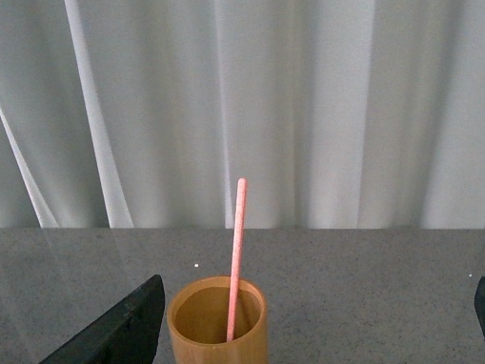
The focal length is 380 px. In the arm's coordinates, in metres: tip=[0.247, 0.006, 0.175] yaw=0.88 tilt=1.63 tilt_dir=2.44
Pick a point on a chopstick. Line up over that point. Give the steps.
Chopstick: at (234, 254)
Going straight down, the gripper lands: below the image
Error right in the image ≈ -0.049 m
Error up in the image ≈ 0.186 m
Image right, in the arm's axes = (cos(yaw), sin(yaw)) = (cos(0.88), sin(0.88)) = (0.637, 0.771)
Image up, in the arm's axes = (-sin(yaw), cos(yaw)) = (-0.771, 0.637)
Move = error right * image right + error up * image up = -0.049 * (0.637, 0.771) + 0.186 * (-0.771, 0.637) = (-0.175, 0.081) m
New position = tip + move = (0.247, 0.006) + (-0.175, 0.081) = (0.072, 0.087) m
Distance to move = sqrt((-0.175)^2 + 0.081^2) = 0.193 m
Lined up to begin with (within 0.02 m)? 0.193 >= 0.02, so no
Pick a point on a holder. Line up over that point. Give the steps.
Holder: at (218, 360)
Going straight down, the gripper lands: below the image
Error right in the image ≈ -0.058 m
Error up in the image ≈ 0.118 m
Image right, in the arm's axes = (cos(yaw), sin(yaw)) = (cos(0.88), sin(0.88)) = (0.637, 0.771)
Image up, in the arm's axes = (-sin(yaw), cos(yaw)) = (-0.771, 0.637)
Move = error right * image right + error up * image up = -0.058 * (0.637, 0.771) + 0.118 * (-0.771, 0.637) = (-0.128, 0.030) m
New position = tip + move = (0.247, 0.006) + (-0.128, 0.030) = (0.119, 0.036) m
Distance to move = sqrt((-0.128)^2 + 0.030^2) = 0.131 m
Lined up to begin with (within 0.02 m)? 0.131 >= 0.02, so no
